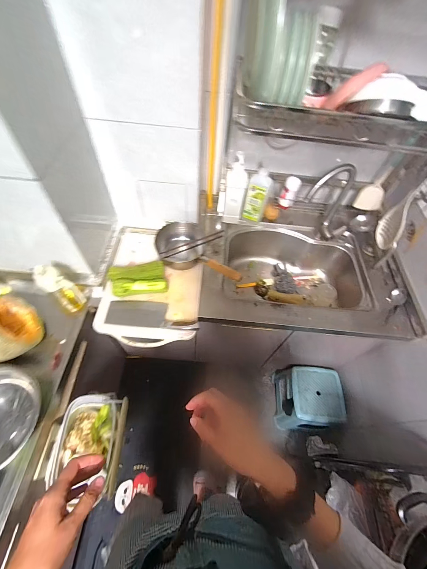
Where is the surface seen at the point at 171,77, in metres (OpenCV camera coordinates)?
(-0.098, -0.489, 0.587)

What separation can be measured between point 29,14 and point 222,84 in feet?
1.578

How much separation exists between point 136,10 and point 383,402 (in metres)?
1.375

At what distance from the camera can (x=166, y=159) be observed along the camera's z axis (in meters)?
0.759

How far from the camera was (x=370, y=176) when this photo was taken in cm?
102.8

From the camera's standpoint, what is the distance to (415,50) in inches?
28.32

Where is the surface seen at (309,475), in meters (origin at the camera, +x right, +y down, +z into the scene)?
(0.438, 0.871, 1.154)

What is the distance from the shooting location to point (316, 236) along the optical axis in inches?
42.28

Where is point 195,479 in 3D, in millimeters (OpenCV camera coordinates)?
(-87, 911, 1177)

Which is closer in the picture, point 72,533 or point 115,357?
point 72,533

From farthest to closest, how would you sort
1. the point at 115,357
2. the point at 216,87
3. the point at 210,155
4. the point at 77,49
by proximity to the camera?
the point at 115,357 > the point at 210,155 > the point at 216,87 > the point at 77,49

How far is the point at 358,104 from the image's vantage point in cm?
57.4

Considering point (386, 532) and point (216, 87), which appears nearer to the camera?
point (386, 532)

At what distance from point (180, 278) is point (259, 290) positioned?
0.455 m

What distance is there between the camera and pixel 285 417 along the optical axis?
127.7 cm

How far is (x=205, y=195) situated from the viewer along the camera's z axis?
1057 millimetres

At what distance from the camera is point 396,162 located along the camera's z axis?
0.880 m

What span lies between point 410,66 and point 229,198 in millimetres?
656

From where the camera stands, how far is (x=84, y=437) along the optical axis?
0.748 meters

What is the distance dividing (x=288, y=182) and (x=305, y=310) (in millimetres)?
456

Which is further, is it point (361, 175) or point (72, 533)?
point (361, 175)

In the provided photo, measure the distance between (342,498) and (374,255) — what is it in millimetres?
839

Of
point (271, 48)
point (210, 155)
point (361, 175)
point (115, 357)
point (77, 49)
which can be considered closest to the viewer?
point (271, 48)
